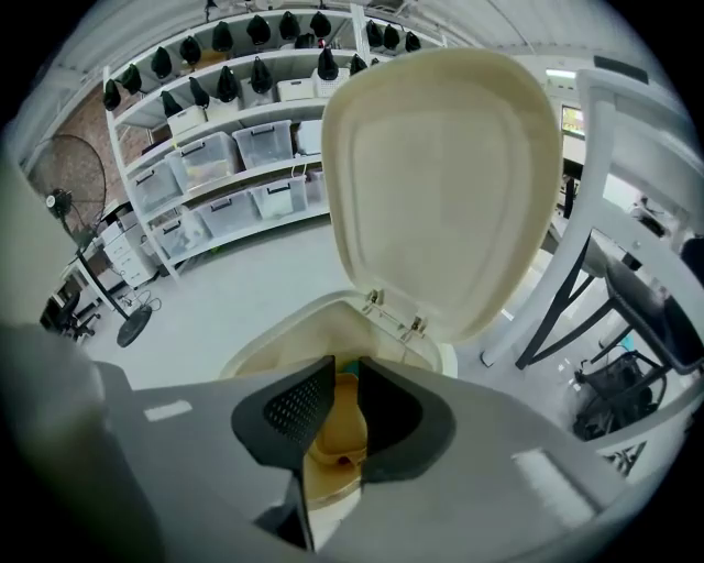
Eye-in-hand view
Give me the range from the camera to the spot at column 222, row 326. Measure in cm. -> 79.6 centimeters
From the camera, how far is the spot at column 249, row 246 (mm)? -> 1285 millimeters
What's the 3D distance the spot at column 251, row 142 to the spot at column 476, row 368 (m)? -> 1.764 meters
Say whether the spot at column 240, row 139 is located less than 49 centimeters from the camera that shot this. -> no
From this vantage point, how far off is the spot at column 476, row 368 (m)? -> 0.474 meters
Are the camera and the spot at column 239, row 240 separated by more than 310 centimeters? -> no
